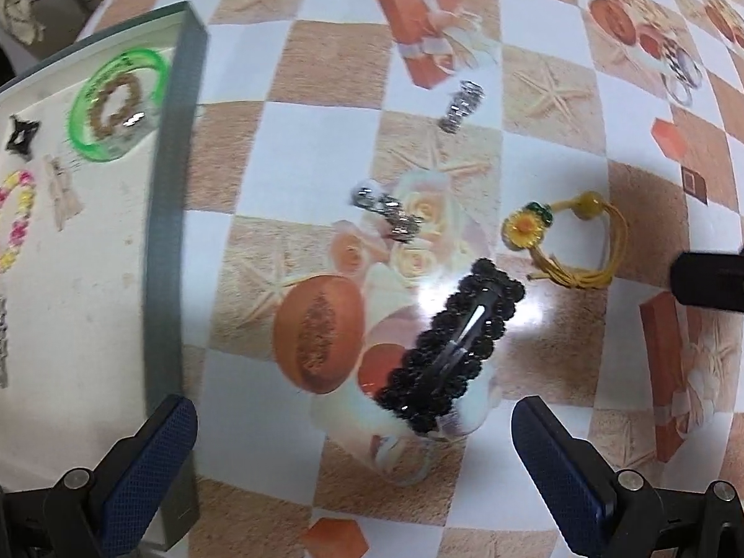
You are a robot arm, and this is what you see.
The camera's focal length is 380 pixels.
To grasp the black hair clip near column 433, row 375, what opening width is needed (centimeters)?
It measures about 2.9 cm.
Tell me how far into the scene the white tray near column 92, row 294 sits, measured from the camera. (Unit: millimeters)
Its depth is about 177 mm.
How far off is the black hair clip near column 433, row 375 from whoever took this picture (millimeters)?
Its depth is about 158 mm.
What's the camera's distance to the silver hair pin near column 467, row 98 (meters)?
Roughly 0.181 m.
